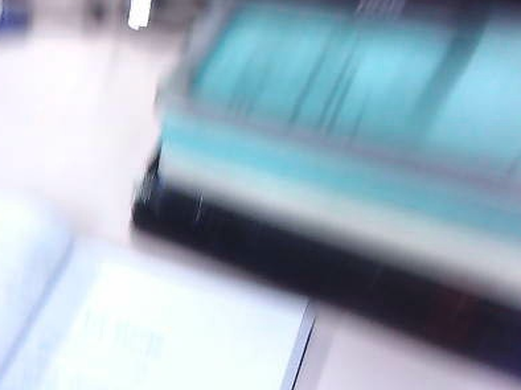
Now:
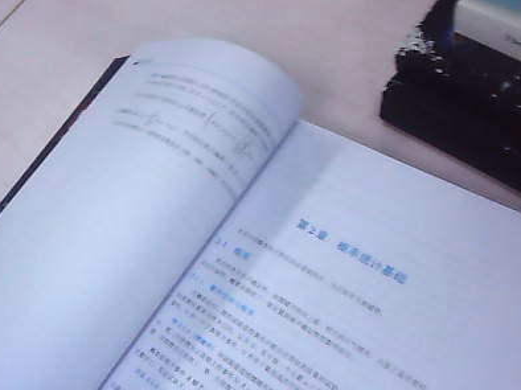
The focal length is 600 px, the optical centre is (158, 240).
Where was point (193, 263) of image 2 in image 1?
[7, 363]
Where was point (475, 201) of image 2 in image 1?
[199, 277]
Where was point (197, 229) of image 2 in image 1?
[5, 332]
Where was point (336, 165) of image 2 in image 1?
[105, 267]
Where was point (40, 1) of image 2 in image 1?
out of view
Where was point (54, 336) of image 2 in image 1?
out of view
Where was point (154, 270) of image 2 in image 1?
out of view
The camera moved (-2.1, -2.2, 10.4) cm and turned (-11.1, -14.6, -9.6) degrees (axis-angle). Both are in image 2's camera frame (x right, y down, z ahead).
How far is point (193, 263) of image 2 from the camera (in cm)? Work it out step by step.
Same point in image 1: (7, 363)
Lens distortion: small
Without the rotation = (7, 363) rotated by (11.1, 14.6, 9.6) degrees = (156, 230)
Disparity in x = 156 - 193 = -37 px
Pixels from centre = 156 - 158 = -2 px
Depth = (focal length * move right - pixels from centre * move ahead) / disparity = (600 * (-2.1) - (-2) * 10.4) / (-37) = (-1260 - (-20.8)) / (-37) = -1239.2 / (-37) = 33.5 cm
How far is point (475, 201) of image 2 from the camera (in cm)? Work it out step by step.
Same point in image 1: (199, 277)
Lens distortion: small
Without the rotation = (199, 277) rotated by (11.1, 14.6, 9.6) degrees = (362, 179)
Disparity in x = 362 - 475 = -113 px
Pixels from centre = 362 - 158 = 204 px
Depth = (focal length * move right - pixels from centre * move ahead) / disparity = (600 * (-2.1) - 204 * 10.4) / (-113) = (-1260 - 2121.6) / (-113) = -3381.6 / (-113) = 29.9 cm
